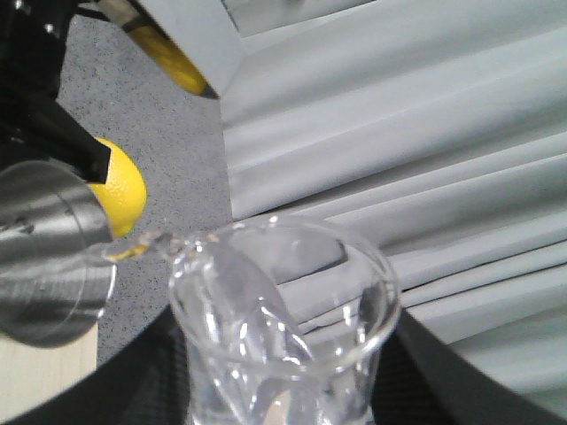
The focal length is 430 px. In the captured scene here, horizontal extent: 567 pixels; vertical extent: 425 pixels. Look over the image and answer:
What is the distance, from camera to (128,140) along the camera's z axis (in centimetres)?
50.5

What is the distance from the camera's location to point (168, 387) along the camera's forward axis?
8.4 cm

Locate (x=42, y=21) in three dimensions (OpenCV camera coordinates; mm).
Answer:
(-73, -54, 130)

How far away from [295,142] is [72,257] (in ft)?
2.128

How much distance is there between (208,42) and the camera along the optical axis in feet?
0.431

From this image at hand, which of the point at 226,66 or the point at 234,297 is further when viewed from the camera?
the point at 226,66

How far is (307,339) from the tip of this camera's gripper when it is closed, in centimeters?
0.7

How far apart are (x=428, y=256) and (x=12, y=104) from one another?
551 millimetres

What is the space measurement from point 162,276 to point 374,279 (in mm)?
401

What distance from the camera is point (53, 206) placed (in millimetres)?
118

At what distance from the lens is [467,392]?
71mm

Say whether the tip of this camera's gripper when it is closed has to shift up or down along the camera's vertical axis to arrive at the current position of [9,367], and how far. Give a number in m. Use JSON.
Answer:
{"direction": "down", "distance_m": 0.075}

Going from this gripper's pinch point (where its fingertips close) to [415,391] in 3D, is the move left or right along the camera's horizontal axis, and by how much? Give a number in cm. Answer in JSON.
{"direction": "right", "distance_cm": 2.2}

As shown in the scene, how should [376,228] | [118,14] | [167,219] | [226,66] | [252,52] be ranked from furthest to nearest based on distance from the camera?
[252,52] → [376,228] → [167,219] → [226,66] → [118,14]

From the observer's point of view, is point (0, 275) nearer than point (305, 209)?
Yes

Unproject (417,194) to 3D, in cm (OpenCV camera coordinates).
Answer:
(18.6, -1.2, 61.9)

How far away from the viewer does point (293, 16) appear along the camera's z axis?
32.29 inches

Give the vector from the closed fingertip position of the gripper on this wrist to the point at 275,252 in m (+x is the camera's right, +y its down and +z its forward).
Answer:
(-0.004, -0.018, 0.001)

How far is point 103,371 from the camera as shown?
0.076 m

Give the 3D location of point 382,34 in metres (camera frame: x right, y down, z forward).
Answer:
(0.160, -0.281, 0.730)

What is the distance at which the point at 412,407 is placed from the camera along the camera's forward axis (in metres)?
0.080

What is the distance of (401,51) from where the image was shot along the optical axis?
0.731 meters

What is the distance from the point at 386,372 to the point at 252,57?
0.796 m

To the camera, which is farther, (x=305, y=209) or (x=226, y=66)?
(x=305, y=209)

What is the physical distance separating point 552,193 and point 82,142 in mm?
597

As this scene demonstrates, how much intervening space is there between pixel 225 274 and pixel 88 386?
36mm

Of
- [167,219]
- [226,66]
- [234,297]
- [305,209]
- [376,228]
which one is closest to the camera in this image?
[234,297]
